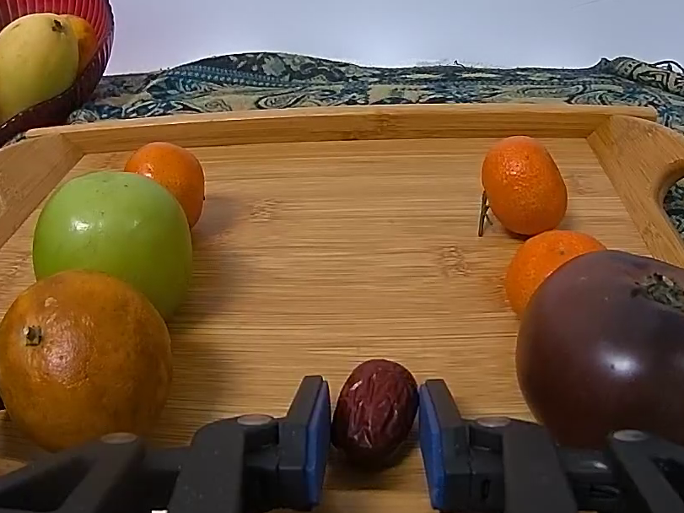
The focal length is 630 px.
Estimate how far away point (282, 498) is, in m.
0.094
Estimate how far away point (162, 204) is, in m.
0.206
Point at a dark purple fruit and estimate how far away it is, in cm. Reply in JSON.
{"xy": [379, 396], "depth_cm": 14.5}
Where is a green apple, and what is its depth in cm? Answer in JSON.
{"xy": [121, 224], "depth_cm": 19.2}
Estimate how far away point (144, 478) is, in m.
0.084
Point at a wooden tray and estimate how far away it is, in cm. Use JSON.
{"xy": [337, 247], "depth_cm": 26.1}
